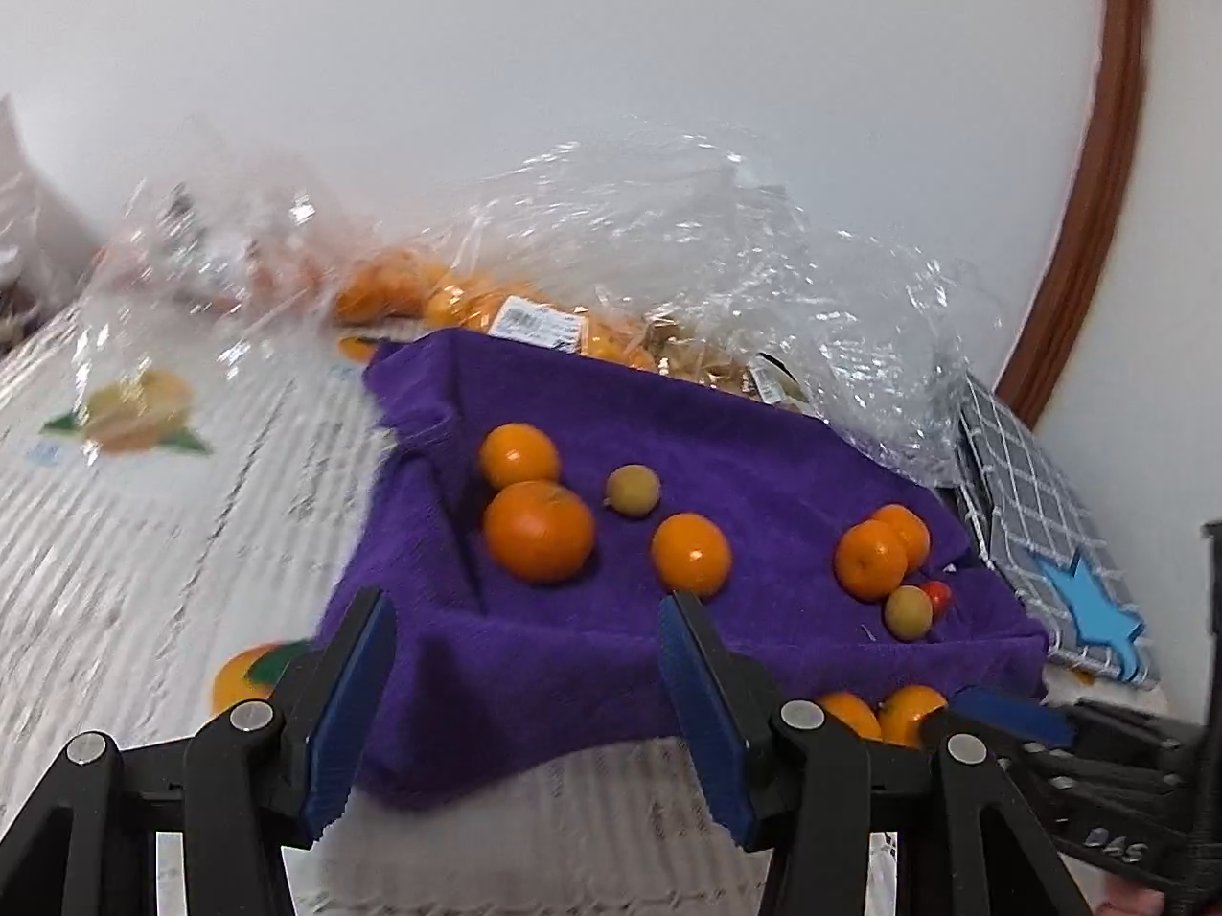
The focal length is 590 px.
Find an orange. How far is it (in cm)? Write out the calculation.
Location: (538, 527)
Edges: (483, 532), (594, 532)
Size in pixels = 594 − 483 = 111 px
Physical size ≈ 4.1 cm
Depth = focal length × physical size ÷ size in pixels = 590 × 4.1 ÷ 111 = 21.8 cm
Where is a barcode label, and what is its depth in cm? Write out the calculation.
Location: (522, 319)
Edges: (497, 314), (582, 332)
Size in pixels = √((582 − 497)² + (332 − 314)²) = 87 px
Physical size ≈ 5.9 cm
Depth = focal length × physical size ÷ size in pixels = 590 × 5.9 ÷ 87 = 40.0 cm
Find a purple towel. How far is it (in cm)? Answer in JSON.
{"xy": [512, 674], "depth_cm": 15.2}
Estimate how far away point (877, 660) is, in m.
0.182
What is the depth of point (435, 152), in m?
0.430
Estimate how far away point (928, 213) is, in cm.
48.5
